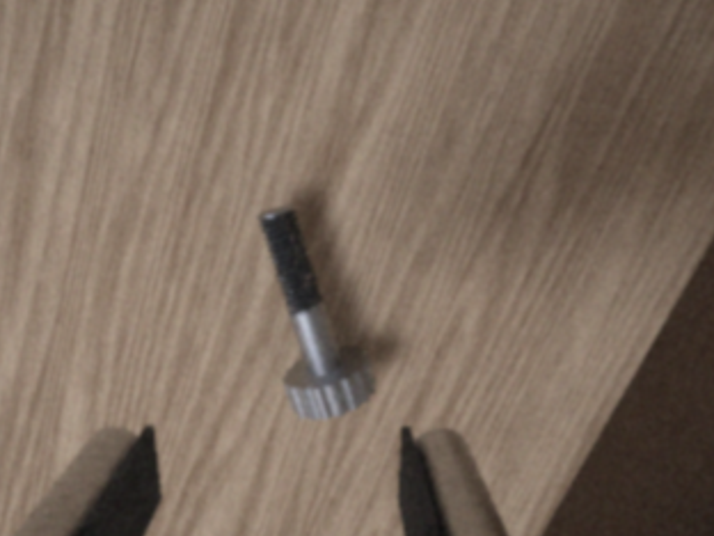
**Can you tell how far the bolt at pixel (x=326, y=367) is from the camera?**
223 millimeters

**From the camera's point of view, is pixel (x=534, y=308) or pixel (x=621, y=440) farther away?**
pixel (x=621, y=440)

**depth from camera for pixel (x=85, y=326)**
238 millimeters

